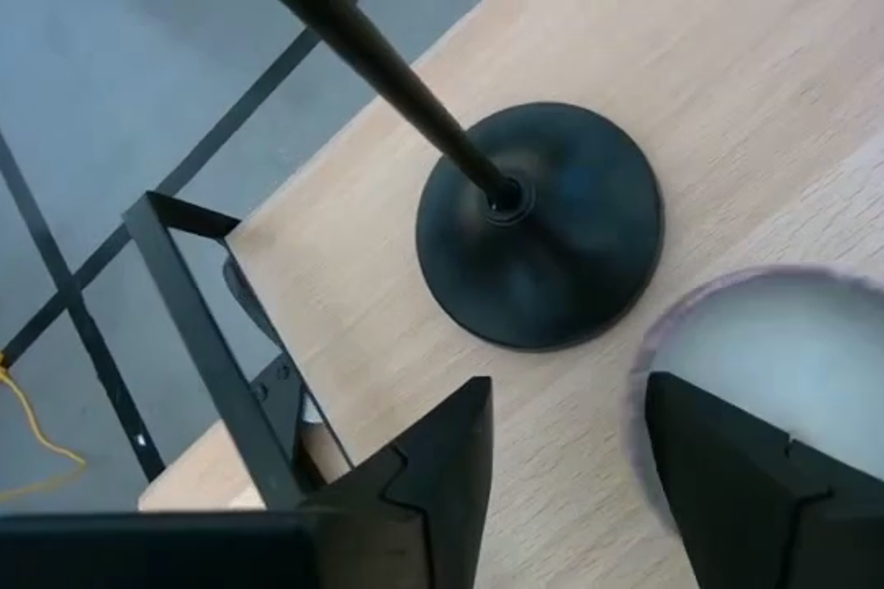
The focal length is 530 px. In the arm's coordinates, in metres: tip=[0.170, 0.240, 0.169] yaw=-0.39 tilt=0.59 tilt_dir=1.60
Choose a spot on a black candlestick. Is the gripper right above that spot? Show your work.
Black candlestick: at (537, 221)
Spot straight below the gripper: (578, 393)
Error right in the image ≈ -0.008 m
Error up in the image ≈ 0.040 m
Image right, in the arm's axes = (cos(yaw), sin(yaw)) = (cos(-0.39), sin(-0.39)) = (0.925, -0.380)
Image up, in the arm's axes = (-sin(yaw), cos(yaw)) = (0.380, 0.925)
Move = error right × image right + error up × image up = -0.008 × (0.925, -0.380) + 0.040 × (0.380, 0.925) = (0.008, 0.040) m
New position = tip + move = (0.170, 0.240) + (0.008, 0.040) = (0.178, 0.280) m
Distance to move = √(0.008² + 0.040²) = 0.041 m
Lined up (within 0.02 m)? 0.041 ≥ 0.02, so no
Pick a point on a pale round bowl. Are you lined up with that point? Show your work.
Pale round bowl: at (816, 377)
Spot straight below the gripper: (578, 393)
Error right in the image ≈ 0.050 m
Error up in the image ≈ 0.002 m
Image right, in the arm's axes = (cos(yaw), sin(yaw)) = (cos(-0.39), sin(-0.39)) = (0.925, -0.380)
Image up, in the arm's axes = (-sin(yaw), cos(yaw)) = (0.380, 0.925)
Move = error right × image right + error up × image up = 0.050 × (0.925, -0.380) + 0.002 × (0.380, 0.925) = (0.047, -0.017) m
New position = tip + move = (0.170, 0.240) + (0.047, -0.017) = (0.217, 0.223) m
Distance to move = √(0.047² + (-0.017)²) = 0.050 m
Lined up (within 0.02 m)? 0.050 ≥ 0.02, so no
